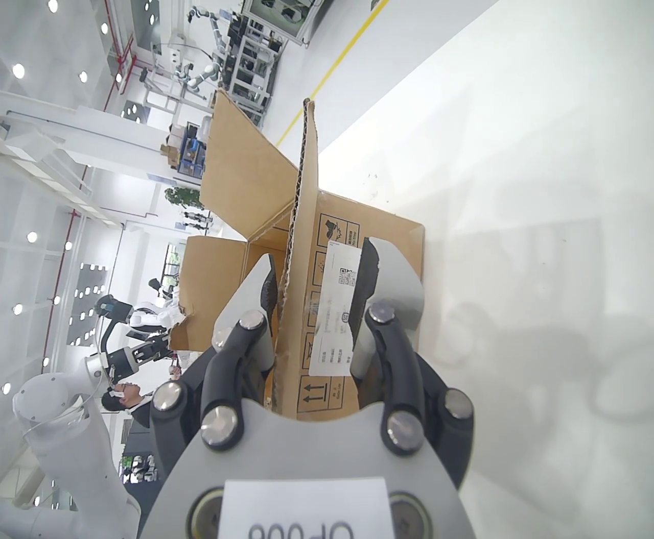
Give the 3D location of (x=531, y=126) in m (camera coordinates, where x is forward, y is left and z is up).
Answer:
(0.212, -0.201, 0.124)

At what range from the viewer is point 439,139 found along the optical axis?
1.012 ft

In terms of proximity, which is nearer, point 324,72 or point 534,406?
point 534,406

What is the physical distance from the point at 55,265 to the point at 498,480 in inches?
355.79

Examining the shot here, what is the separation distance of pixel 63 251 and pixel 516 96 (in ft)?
30.558

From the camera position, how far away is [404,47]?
4.393ft

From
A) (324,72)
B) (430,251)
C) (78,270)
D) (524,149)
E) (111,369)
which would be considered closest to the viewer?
(524,149)

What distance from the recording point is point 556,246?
7.31 inches

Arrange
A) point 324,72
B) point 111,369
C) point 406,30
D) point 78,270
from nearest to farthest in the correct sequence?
point 111,369 → point 406,30 → point 324,72 → point 78,270

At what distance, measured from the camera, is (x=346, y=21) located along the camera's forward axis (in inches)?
82.36

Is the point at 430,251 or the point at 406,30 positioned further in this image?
the point at 406,30

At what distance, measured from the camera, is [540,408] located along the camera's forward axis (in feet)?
0.577

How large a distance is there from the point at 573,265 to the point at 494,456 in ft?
0.570

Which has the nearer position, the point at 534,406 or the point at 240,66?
the point at 534,406

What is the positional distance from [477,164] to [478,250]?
0.096 meters

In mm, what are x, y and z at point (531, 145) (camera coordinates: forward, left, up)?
(212, -198, 106)

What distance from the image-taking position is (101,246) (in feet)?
22.929

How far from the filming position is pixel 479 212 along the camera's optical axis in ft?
0.818

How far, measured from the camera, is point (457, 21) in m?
1.028

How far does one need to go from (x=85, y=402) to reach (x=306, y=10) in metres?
3.733

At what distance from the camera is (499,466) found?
0.190 metres

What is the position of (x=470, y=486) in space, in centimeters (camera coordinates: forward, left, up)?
(20.7, -14.2, -21.1)

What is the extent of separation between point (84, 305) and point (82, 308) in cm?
7.6
